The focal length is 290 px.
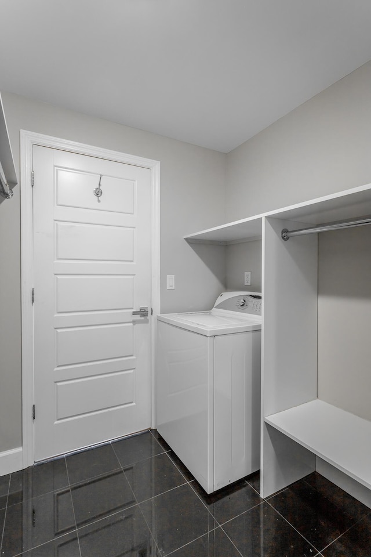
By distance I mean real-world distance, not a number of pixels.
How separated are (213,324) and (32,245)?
1.31m

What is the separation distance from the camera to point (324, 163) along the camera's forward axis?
1790 mm

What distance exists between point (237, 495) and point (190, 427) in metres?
0.44

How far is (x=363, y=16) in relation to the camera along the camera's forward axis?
130 centimetres

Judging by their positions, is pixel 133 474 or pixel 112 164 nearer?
pixel 133 474

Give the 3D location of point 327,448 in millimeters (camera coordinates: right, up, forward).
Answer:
(669, -800, 1341)

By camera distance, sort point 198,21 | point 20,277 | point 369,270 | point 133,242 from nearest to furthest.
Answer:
point 198,21 < point 369,270 < point 20,277 < point 133,242

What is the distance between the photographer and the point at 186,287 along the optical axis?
2.50 metres

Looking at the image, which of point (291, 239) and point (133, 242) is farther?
point (133, 242)

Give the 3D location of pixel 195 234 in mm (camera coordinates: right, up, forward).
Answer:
(82, 353, 2301)

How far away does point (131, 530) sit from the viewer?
1.41 meters

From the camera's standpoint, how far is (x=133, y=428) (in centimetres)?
227

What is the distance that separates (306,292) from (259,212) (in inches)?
33.2

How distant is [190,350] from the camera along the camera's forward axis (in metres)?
1.79

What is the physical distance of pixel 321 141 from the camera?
1.81 meters

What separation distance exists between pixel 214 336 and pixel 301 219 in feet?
2.78

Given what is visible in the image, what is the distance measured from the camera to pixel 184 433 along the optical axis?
6.12 ft

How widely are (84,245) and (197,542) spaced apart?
1839mm

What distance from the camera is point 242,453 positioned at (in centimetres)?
174

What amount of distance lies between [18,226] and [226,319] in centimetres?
154

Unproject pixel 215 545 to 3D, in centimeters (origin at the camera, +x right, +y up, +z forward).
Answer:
(14, -124, 133)

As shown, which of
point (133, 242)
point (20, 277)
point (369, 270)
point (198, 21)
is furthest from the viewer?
point (133, 242)
